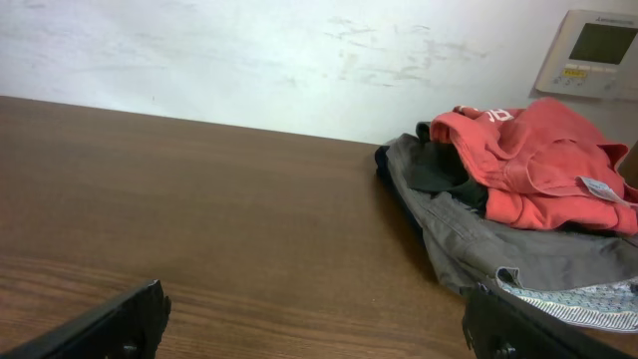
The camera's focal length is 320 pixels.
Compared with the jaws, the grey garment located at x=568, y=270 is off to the right.
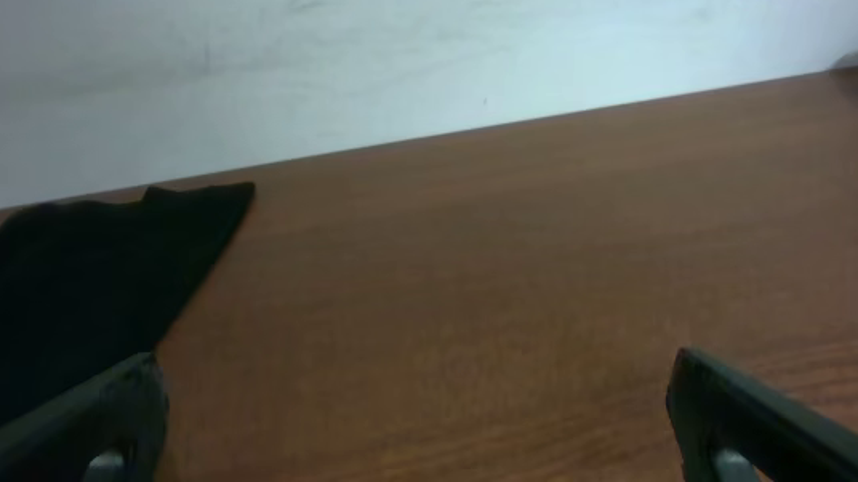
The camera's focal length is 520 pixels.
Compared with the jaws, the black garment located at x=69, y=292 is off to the left.
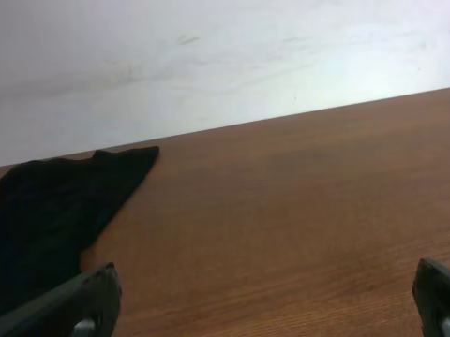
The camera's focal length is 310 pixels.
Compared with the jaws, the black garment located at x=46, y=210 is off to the left.
